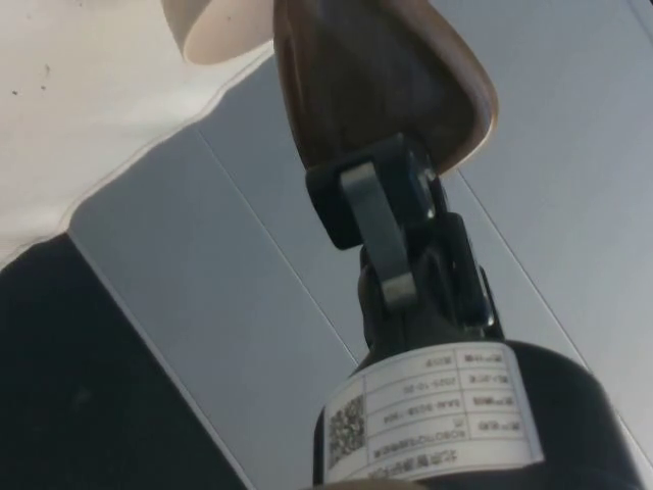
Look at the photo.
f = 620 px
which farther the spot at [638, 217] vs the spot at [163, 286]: spot at [163, 286]
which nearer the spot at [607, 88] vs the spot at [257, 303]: spot at [607, 88]
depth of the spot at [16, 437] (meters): 1.63
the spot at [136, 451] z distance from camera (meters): 1.59
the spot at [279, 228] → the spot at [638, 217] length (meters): 0.66
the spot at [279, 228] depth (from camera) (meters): 1.25
